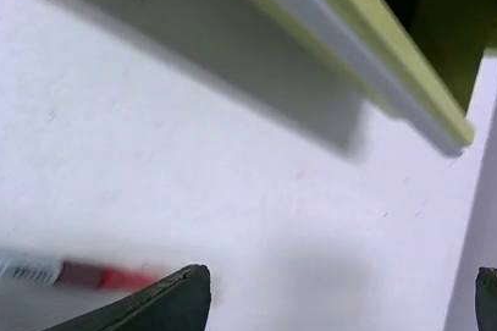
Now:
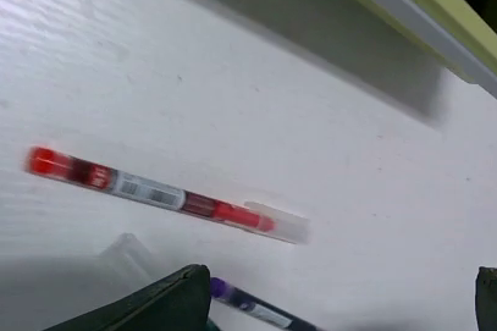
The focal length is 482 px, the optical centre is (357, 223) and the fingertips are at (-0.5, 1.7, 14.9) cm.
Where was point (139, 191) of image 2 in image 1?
out of view
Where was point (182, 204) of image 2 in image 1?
[57, 279]
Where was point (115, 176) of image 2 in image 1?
out of view
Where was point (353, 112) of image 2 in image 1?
[268, 149]
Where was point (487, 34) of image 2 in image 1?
[429, 73]
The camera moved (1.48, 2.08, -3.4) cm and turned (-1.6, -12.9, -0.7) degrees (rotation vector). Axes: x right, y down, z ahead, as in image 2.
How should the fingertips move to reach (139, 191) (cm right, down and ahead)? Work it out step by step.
In image 1: out of view, so can't triangulate
Depth by eye ~ 19.4 cm
Right of the camera = (x - centre x) * depth / focal length = (139 - 357) * 19.4 / 482 = -8.8 cm
Down from the camera = (y - centre y) * depth / focal length = (191 - 223) * 19.4 / 482 = -1.3 cm
From the fingertips = (right, down, depth) - fingertips = (-8.8, -1.3, 19.4) - (-0.5, 1.7, 14.9) = (-8.3, -3.0, 4.5) cm
Between the fingers? no
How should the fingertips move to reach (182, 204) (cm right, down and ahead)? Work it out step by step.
In image 1: (57, 279)
Lens distortion: small
With the camera's turn undone = (57, 279) rotated by (1.6, 12.9, 0.7) degrees = (191, 258)
Parallax in y = 258 - 204 = 54 px
Pixels from centre = 258 - 223 = 35 px
Depth = (focal length * move down - pixels from centre * move ahead) / parallax = (482 * 2.08 - 35 * (-3.4)) / 54 = (1002.56 - (-119)) / 54 = 1121.56 / 54 = 20.8 cm
Right of the camera = (x - centre x) * depth / focal length = (182 - 357) * 20.8 / 482 = -7.6 cm
Down from the camera = (y - centre y) * depth / focal length = (204 - 223) * 20.8 / 482 = -0.8 cm
From the fingertips = (right, down, depth) - fingertips = (-7.6, -0.8, 20.8) - (-0.5, 1.7, 14.9) = (-7.1, -2.5, 5.9) cm
Between the fingers? no
